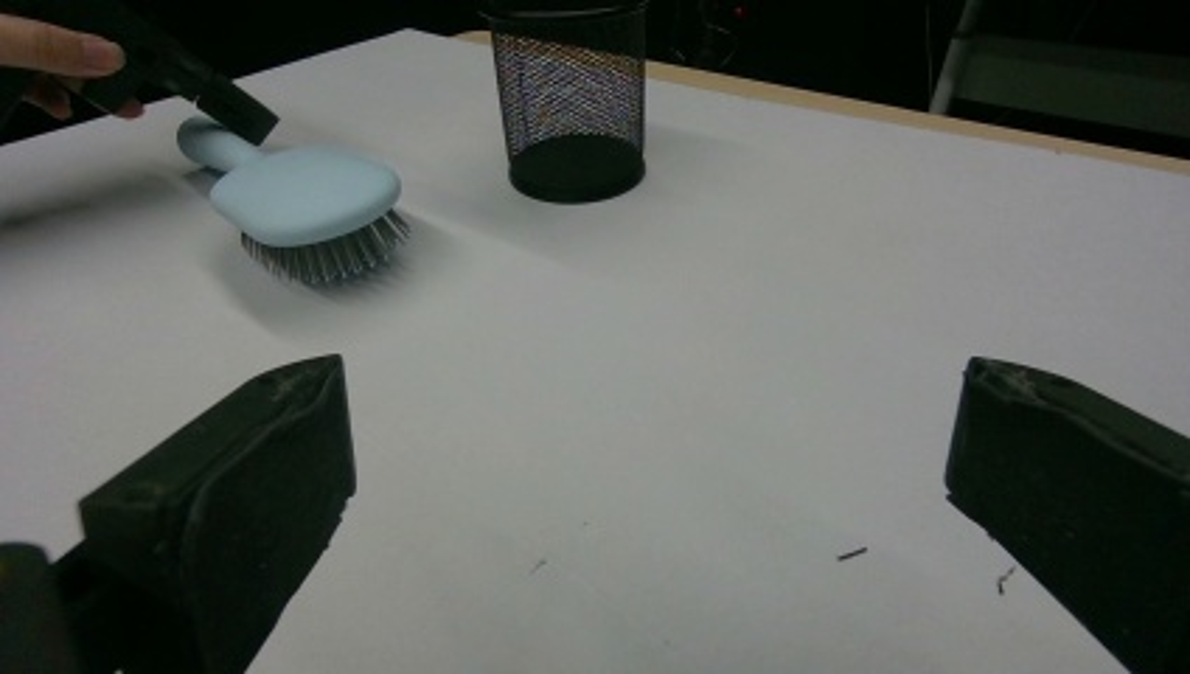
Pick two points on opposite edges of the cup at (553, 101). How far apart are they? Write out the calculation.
Actual span ≈ 7.7 cm
Edge pixels: (500, 101), (644, 101)
Span in pixels = 644 - 500 = 144 px
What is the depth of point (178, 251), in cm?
32.3
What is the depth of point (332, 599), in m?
0.174
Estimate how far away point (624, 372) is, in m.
0.240
